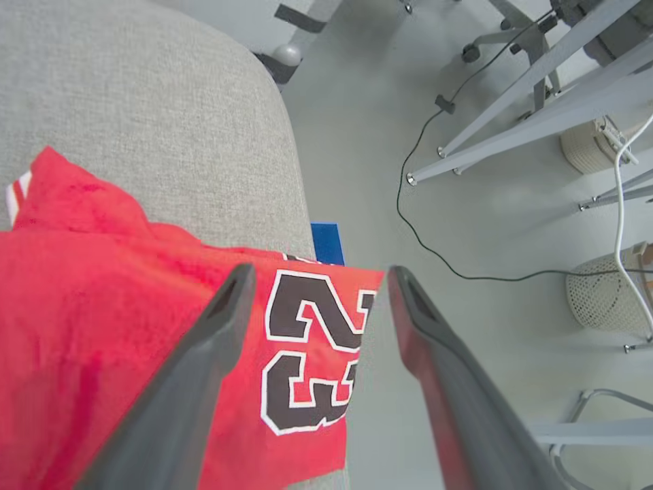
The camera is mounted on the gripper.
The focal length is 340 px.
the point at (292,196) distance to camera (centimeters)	28.6
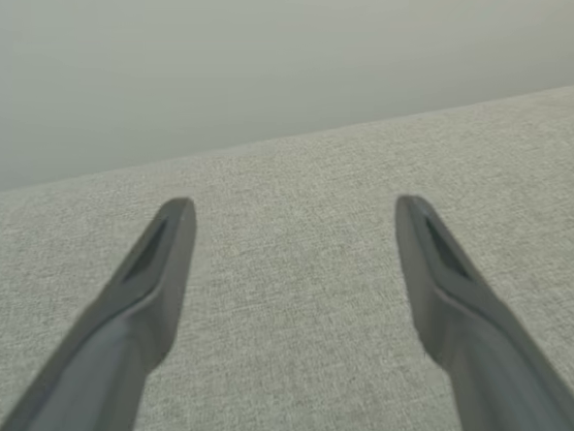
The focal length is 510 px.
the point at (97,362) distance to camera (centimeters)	7.2
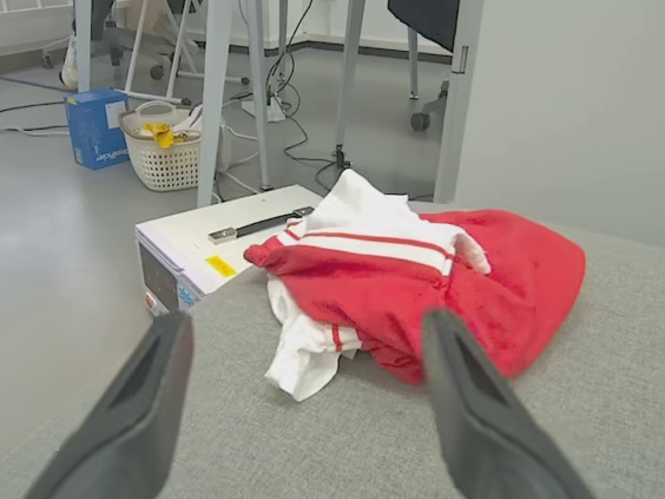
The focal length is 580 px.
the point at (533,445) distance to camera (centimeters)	7.7
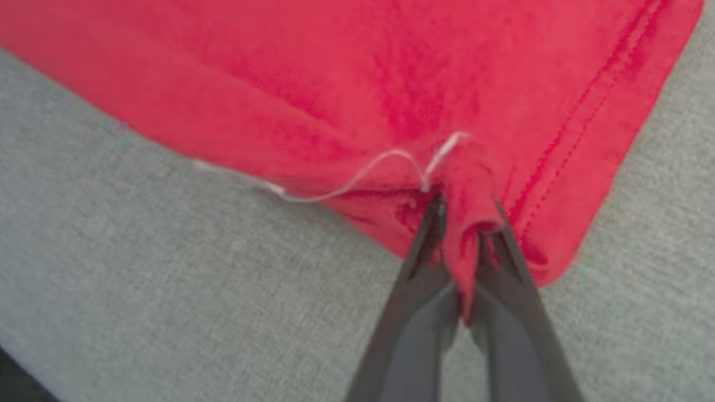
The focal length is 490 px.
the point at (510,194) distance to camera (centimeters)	12.0
